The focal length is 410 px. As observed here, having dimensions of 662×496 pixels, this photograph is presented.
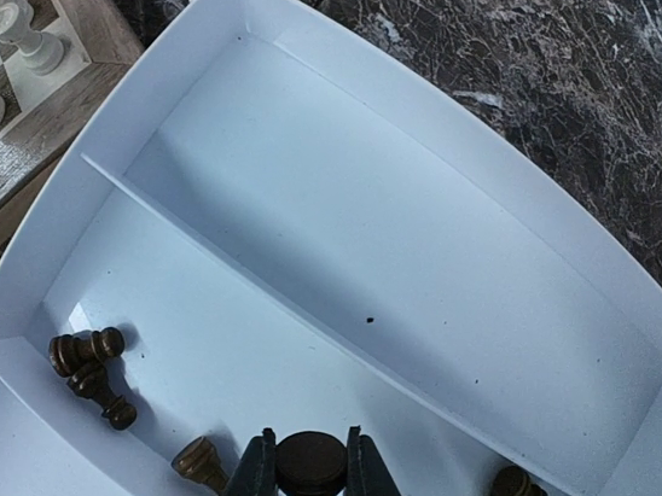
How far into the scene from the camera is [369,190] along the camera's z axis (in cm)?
14.9

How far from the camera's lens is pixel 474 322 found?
0.148 metres

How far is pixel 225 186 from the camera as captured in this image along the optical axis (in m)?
0.145

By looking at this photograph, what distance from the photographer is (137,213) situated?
0.141m

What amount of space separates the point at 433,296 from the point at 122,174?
0.125 m

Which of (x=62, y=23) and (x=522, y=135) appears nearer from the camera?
(x=62, y=23)

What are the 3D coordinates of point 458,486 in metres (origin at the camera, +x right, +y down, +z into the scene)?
(0.052, 0.096, 0.143)

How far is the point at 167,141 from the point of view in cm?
14.4

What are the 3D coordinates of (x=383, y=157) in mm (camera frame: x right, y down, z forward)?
(20, -33, 150)

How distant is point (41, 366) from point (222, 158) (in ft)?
0.353

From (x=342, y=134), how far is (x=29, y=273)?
0.412 ft

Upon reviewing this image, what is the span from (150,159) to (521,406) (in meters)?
0.175

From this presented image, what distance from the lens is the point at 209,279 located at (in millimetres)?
142

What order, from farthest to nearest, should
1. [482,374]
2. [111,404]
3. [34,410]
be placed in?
[482,374], [111,404], [34,410]

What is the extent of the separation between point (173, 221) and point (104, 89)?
0.177 feet

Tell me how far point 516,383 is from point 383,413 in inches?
2.17

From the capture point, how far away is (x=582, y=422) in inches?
5.88

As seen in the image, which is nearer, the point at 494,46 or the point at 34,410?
the point at 34,410

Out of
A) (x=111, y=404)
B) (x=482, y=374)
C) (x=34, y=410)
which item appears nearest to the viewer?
(x=34, y=410)

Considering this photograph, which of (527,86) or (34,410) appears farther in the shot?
(527,86)

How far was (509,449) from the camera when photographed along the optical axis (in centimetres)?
14.4

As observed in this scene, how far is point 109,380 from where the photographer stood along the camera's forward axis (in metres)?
0.135

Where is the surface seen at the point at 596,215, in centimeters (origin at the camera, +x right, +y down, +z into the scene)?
(11.9, -1.4, 15.9)
